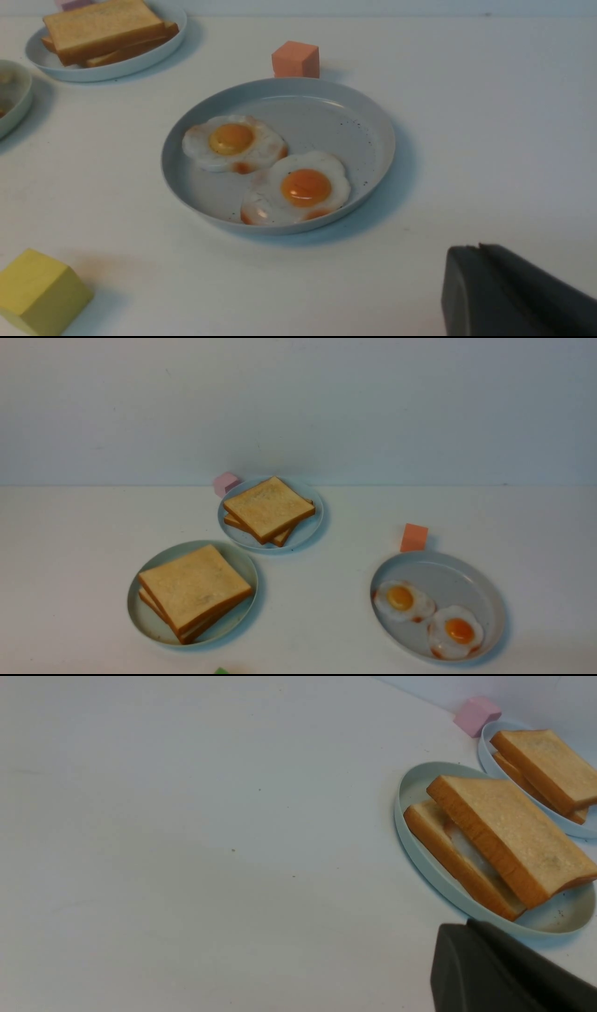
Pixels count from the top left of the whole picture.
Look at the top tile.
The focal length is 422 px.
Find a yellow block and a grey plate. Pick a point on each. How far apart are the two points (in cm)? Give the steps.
Yellow block: pixel (40, 292), depth ≈ 23.2 cm
Grey plate: pixel (372, 121), depth ≈ 36.3 cm
Offset across the image ≈ 23.1 cm
Depth offset = 36.3 - 23.2 = 13.1 cm
Total distance = √(offset across the image² + depth offset²) = √(23.1² + 13.1²) = 26.6 cm
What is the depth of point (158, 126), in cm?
39.3
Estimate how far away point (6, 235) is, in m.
0.309
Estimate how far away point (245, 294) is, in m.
0.261
